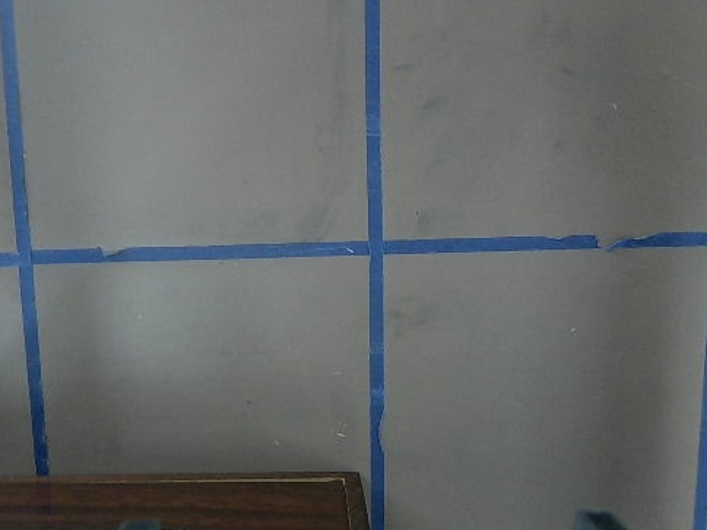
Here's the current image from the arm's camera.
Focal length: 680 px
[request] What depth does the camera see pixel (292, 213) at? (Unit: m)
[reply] 0.461 meters
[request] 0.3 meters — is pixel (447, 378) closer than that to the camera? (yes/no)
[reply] no
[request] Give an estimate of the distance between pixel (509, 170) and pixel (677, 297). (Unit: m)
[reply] 0.149 meters
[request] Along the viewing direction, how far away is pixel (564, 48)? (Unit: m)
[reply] 0.456 meters
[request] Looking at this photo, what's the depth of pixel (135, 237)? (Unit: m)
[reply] 0.458 meters
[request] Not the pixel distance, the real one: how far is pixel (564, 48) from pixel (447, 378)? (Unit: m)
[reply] 0.236 meters
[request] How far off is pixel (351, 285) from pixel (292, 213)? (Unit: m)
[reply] 0.064 meters
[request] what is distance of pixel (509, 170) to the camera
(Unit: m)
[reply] 0.465 meters
